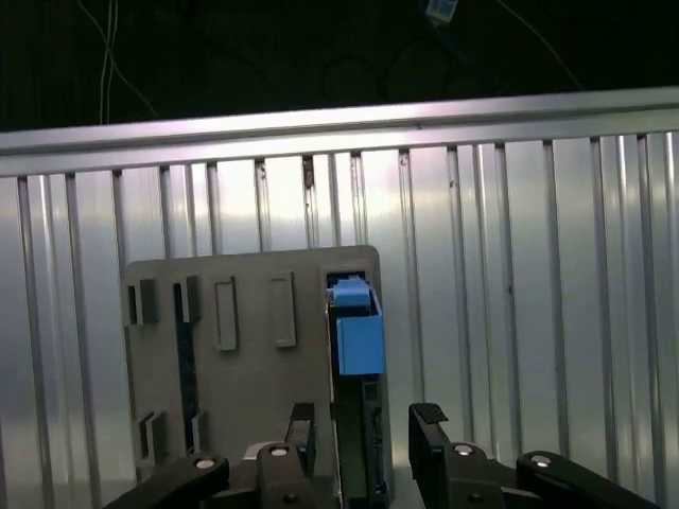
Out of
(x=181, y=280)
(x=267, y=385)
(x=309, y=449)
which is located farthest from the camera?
(x=267, y=385)

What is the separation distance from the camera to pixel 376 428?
19.6 cm

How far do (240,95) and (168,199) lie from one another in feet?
2.91

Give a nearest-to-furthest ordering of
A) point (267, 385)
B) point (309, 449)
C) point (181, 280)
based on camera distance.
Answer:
point (309, 449) < point (181, 280) < point (267, 385)

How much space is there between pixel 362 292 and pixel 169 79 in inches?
46.49

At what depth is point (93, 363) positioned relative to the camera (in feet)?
1.16

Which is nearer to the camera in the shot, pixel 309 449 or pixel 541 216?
pixel 309 449

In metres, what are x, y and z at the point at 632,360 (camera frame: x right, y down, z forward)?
(0.250, 0.085, 0.352)

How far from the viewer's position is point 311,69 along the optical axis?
3.751 ft

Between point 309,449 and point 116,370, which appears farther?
point 116,370

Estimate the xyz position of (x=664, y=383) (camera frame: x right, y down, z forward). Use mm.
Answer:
(278, 105, 352)

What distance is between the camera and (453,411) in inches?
13.88

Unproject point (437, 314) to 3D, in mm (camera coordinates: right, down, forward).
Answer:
(84, 46, 352)

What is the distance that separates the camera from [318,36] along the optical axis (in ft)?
3.75

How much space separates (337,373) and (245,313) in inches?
6.52

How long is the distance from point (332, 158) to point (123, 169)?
0.17 meters

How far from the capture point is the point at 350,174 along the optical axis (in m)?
0.35

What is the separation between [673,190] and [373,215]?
253 millimetres

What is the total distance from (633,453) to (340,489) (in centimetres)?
29.8

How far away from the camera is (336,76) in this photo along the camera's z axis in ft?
3.75

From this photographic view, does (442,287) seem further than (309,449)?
Yes

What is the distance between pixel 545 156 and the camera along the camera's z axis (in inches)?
13.88

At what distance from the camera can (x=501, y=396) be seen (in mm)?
353
